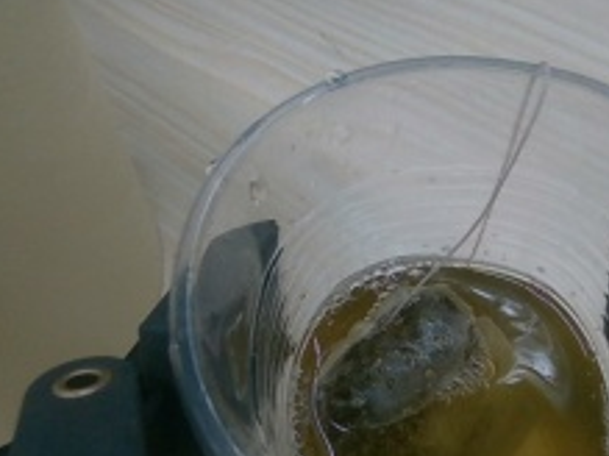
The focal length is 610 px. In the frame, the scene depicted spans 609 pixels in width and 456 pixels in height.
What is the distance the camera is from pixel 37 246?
14.4cm

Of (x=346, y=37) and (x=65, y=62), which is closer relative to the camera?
(x=65, y=62)

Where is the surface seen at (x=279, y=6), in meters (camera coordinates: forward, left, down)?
(0.273, 0.010, -0.099)

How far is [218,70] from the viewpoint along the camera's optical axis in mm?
250

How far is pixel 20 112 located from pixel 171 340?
0.244ft

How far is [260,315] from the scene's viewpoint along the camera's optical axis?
10.7 centimetres

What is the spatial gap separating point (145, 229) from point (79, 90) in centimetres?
5.3

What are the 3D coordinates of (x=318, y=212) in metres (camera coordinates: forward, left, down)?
(0.119, -0.003, -0.003)

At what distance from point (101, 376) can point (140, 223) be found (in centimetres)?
11.9

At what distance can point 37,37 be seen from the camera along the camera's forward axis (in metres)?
0.13

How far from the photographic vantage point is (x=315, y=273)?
0.13 metres

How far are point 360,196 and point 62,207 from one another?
7.1 cm

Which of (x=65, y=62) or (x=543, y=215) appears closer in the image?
(x=543, y=215)

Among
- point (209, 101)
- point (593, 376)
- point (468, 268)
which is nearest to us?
point (593, 376)

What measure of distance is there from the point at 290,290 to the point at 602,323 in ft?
0.21

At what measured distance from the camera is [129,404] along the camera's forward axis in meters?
0.07

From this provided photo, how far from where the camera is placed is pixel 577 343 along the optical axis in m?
0.12

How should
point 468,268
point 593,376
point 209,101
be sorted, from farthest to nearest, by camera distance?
point 209,101 > point 468,268 > point 593,376

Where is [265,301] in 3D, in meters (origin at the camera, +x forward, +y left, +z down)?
(0.110, 0.007, 0.013)

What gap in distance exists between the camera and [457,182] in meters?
0.12

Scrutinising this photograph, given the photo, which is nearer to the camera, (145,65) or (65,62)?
(65,62)

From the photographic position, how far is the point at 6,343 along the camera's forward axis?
0.475 ft

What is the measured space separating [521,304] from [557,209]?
25 millimetres
